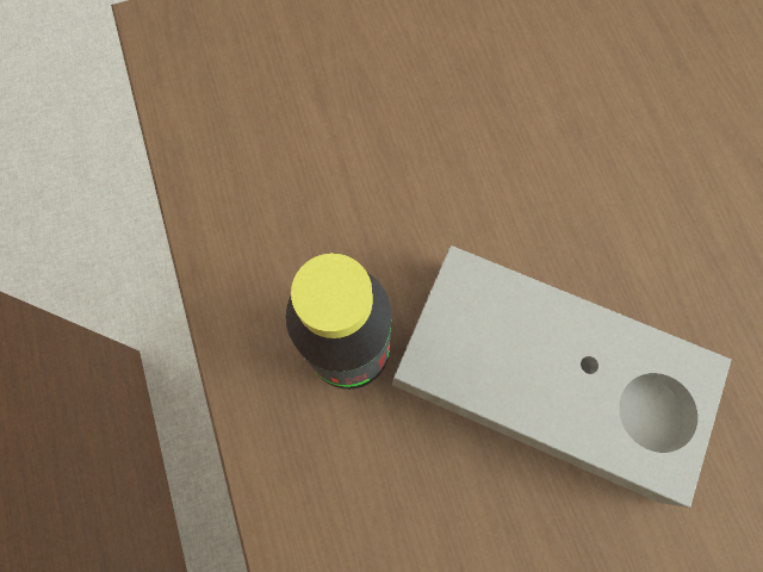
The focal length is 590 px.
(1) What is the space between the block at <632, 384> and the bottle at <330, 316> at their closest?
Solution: about 8 millimeters
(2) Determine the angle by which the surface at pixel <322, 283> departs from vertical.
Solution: about 90 deg
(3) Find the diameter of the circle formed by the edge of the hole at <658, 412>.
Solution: about 39 millimeters
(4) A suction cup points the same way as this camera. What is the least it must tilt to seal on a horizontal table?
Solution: about 16 deg
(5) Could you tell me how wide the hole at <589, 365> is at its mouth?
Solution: about 9 millimeters
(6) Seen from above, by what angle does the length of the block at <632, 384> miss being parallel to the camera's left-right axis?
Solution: about 24 deg
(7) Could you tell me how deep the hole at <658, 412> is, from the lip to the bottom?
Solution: about 15 millimeters
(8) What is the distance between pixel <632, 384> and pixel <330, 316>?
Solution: about 185 millimeters
